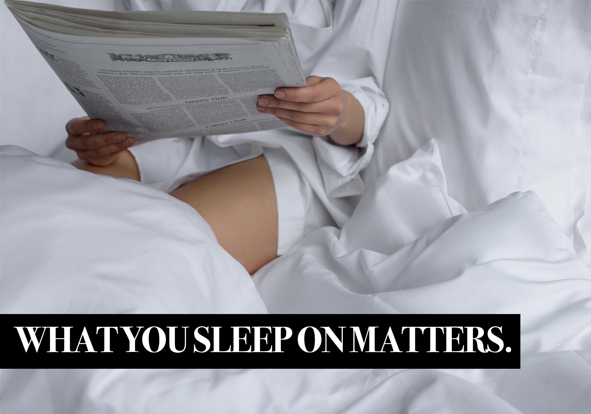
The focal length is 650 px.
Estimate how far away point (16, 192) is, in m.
0.780
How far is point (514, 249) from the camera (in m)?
0.844
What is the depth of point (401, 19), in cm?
110.9
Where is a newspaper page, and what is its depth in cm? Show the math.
Position in the image: (168, 81)
Edge pixels: (45, 59), (300, 85)
Span in the image = √((300 − 45)² + (85 − 59)²) = 256 px
Physical span ≈ 34.0 cm
Distance = focal length × physical span ÷ span in the image = 650 × 34.0 ÷ 256 = 86.3 cm
